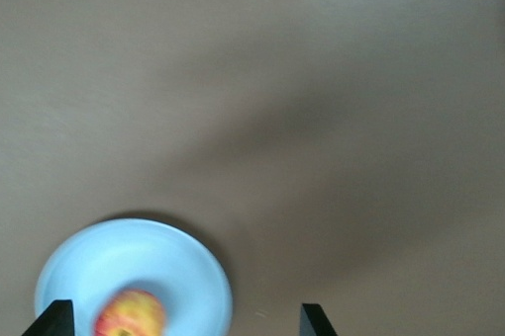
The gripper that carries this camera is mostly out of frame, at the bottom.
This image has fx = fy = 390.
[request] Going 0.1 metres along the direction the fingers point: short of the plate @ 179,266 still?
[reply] yes
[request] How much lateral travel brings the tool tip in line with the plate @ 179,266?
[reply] 0.025 metres to the left
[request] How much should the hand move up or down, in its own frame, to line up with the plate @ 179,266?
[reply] 0.053 metres down
